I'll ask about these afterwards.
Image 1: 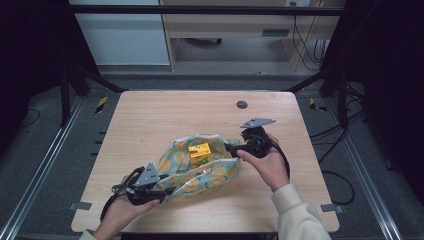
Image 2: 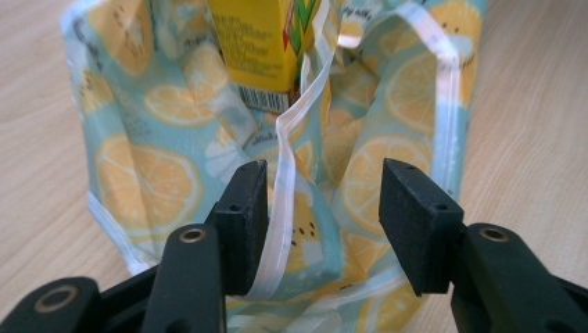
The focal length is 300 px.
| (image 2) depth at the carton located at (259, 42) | 159 millimeters |
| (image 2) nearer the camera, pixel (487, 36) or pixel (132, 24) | pixel (132, 24) |
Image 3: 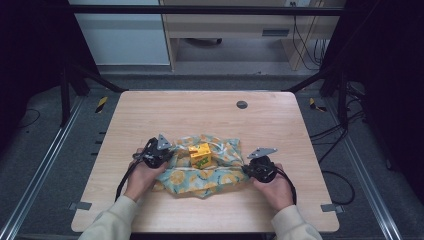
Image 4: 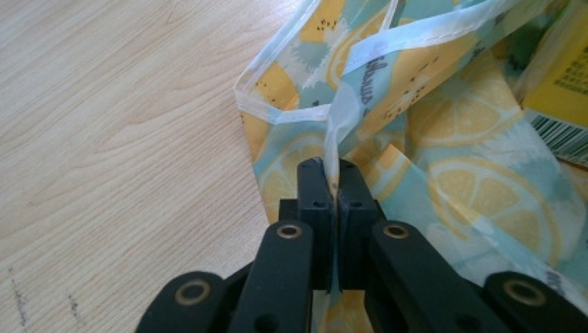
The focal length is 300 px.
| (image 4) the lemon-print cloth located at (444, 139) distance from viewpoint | 110 millimeters |
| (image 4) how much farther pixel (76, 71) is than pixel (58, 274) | 54 millimeters |
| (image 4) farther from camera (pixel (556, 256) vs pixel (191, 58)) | pixel (191, 58) |
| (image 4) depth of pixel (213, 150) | 146 millimeters |
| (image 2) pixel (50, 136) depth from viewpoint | 212 millimeters |
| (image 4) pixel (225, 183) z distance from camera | 138 millimeters |
